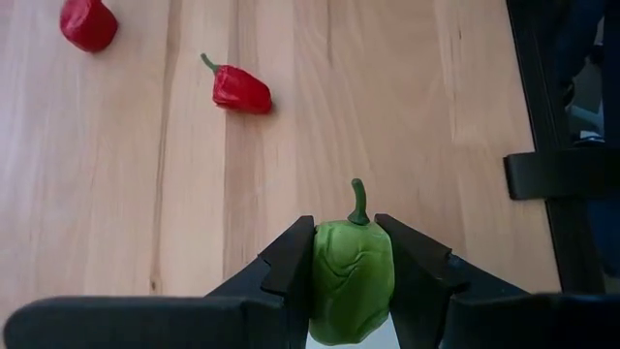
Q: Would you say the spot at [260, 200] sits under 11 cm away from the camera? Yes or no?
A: No.
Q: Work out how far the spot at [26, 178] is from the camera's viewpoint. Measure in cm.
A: About 22.1 cm.
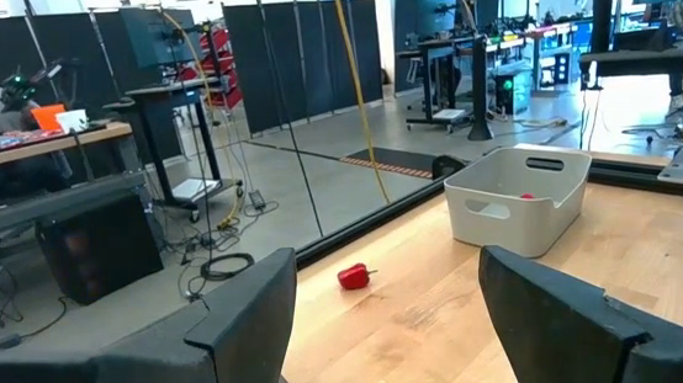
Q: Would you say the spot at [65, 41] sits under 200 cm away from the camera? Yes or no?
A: No.
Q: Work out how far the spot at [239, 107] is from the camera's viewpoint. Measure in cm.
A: About 500.1 cm.
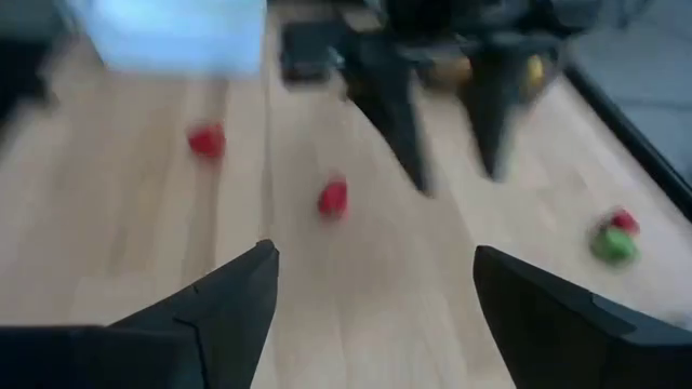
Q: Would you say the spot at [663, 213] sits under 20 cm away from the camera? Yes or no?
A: No.
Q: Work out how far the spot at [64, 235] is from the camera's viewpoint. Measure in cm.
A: About 26.5 cm.
